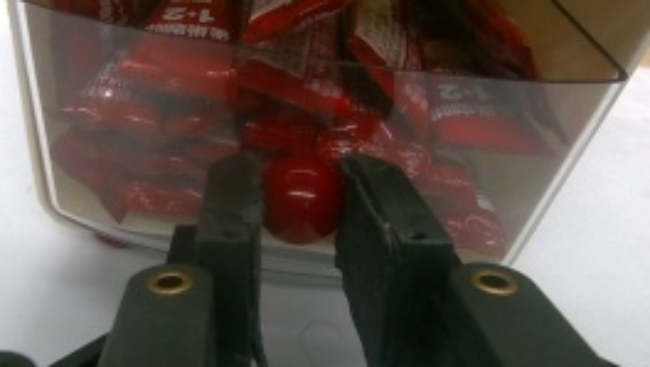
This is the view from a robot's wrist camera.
Operator: the depth at the red knob at pixel (x=304, y=195)? Give it in centimetres.
Robot: 9 cm
Operator: Tell me whether the spot at (x=163, y=188) is closer to the camera than the spot at (x=244, y=102).
Robot: no
Operator: Estimate the true distance between the red knob at pixel (x=304, y=195) and the spot at (x=244, y=102). Give it in centimetres.
Robot: 3 cm
Operator: ok so the spot at (x=427, y=291) and the spot at (x=405, y=104), which one is further away from the camera in this shot
Robot: the spot at (x=405, y=104)
